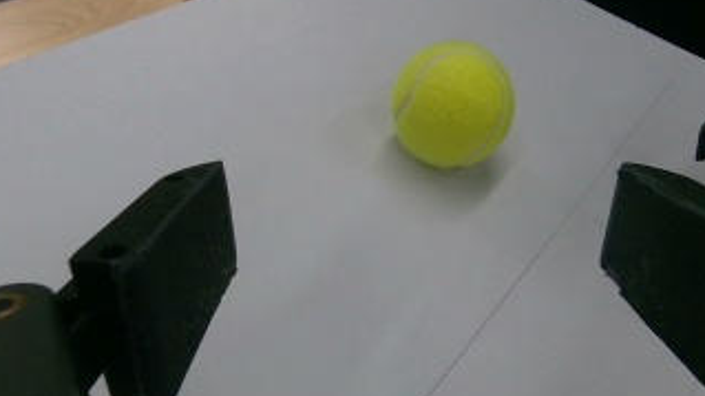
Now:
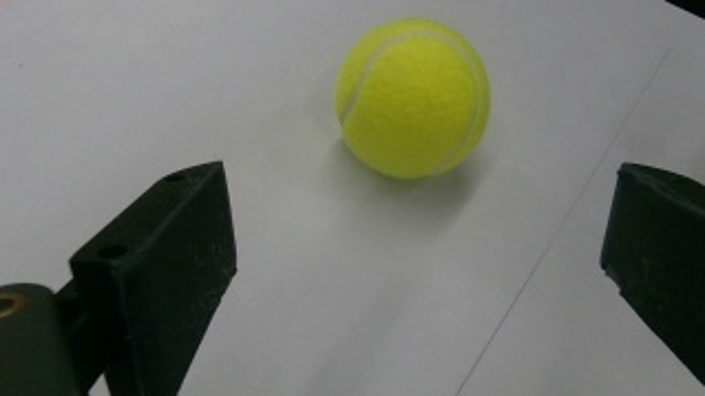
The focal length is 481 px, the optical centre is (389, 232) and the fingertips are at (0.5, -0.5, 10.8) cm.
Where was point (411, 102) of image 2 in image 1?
[453, 102]
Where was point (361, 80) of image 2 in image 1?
[415, 85]
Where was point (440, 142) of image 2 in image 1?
[474, 135]
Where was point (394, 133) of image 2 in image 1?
[438, 126]
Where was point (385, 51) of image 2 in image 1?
[434, 64]
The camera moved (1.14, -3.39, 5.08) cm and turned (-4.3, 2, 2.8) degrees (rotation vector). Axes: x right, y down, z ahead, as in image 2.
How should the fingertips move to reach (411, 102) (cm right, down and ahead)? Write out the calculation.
In image 1: (453, 102)
Lens distortion: small
Without the rotation = (453, 102) rotated by (4.3, -2, -2.8) degrees = (430, 60)
Parallax in y = 60 - 102 = -42 px
Pixels from centre = 60 - 232 = -172 px
Depth = (focal length * move down - pixels from centre * move ahead) / parallax = (481 * (-3.39) - (-172) * 5.08) / (-42) = (-1630.59 - (-873.76)) / (-42) = -756.83 / (-42) = 18.0 cm
Right of the camera = (x - centre x) * depth / focal length = (411 - 389) * 18.0 / 481 = 0.8 cm
Down from the camera = (y - centre y) * depth / focal length = (102 - 232) * 18.0 / 481 = -4.9 cm
Offset = (right, down, depth) - fingertips = (0.8, -4.9, 18.0) - (0.5, -0.5, 10.8) = (0.3, -4.4, 7.2) cm
Would closing now pinch that exact spot? no
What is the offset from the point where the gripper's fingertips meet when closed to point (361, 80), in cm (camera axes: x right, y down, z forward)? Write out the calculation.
In image 1: (415, 85)
Lens distortion: small
Without the rotation = (415, 85) rotated by (4.3, -2, -2.8) degrees = (390, 44)
Parallax in y = 44 - 80 = -36 px
Pixels from centre = 44 - 232 = -188 px
Depth = (focal length * move down - pixels from centre * move ahead) / parallax = (481 * (-3.39) - (-188) * 5.08) / (-36) = (-1630.59 - (-955.04)) / (-36) = -675.55 / (-36) = 18.8 cm
Right of the camera = (x - centre x) * depth / focal length = (361 - 389) * 18.8 / 481 = -1.1 cm
Down from the camera = (y - centre y) * depth / focal length = (80 - 232) * 18.8 / 481 = -5.9 cm
Offset = (right, down, depth) - fingertips = (-1.1, -5.9, 18.8) - (0.5, -0.5, 10.8) = (-1.6, -5.4, 8.0) cm
Would closing now pinch that exact spot? no
